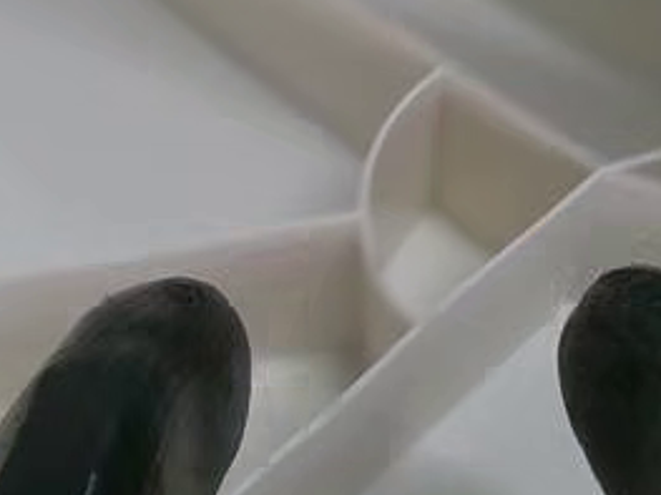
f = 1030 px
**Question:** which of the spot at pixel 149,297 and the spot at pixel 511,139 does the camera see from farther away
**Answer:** spot at pixel 511,139

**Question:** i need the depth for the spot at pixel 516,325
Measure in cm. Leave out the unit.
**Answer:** 14

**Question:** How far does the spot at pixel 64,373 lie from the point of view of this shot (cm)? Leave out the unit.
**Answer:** 7

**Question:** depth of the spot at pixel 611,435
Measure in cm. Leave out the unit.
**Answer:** 9

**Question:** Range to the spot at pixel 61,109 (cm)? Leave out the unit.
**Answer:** 19

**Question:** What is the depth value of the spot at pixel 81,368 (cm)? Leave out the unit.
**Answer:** 7

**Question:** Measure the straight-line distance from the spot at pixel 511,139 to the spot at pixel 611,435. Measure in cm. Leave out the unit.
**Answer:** 8

